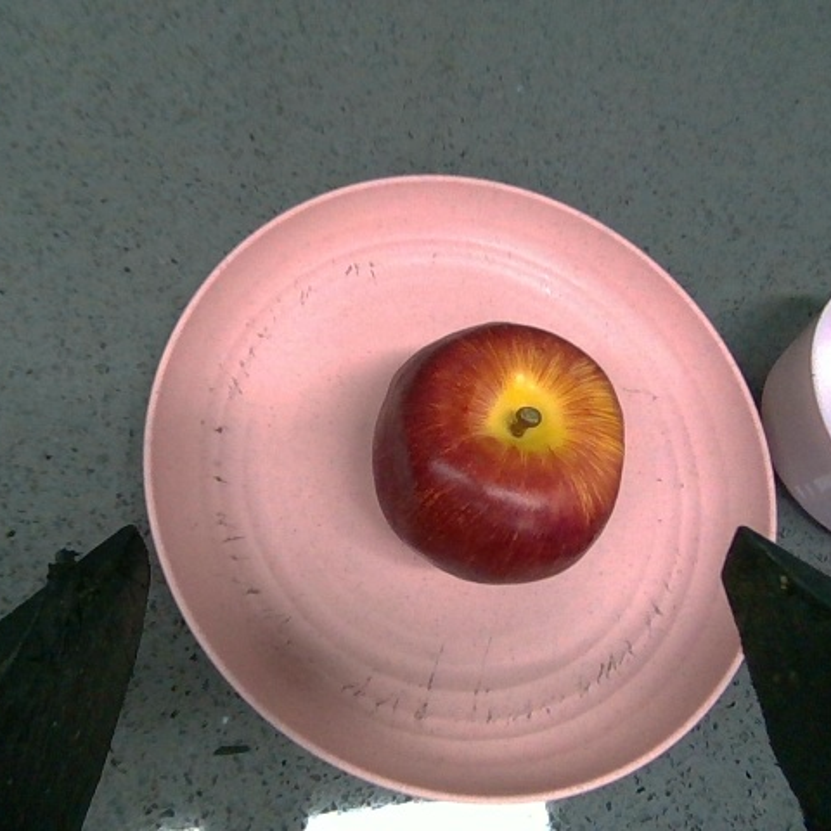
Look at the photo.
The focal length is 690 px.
Operator: How far is the apple at <497, 437> in front of your fingers, counting only the gripper's forward direction?
Robot: Approximately 3.3 inches.
Operator: In the image from the wrist camera, what shift lines the gripper up on the plate at <437, 684>?
Robot: Right 0.6 inches and down 4.9 inches.
Operator: How far do I shift left or right to line up with the apple at <497, 437>?
Robot: Right 1.0 inches.
Operator: Determine if the end effector, advanced 1.3 inches along its pointing direction, would still be short of the plate at <437, 684>.
Robot: Yep.
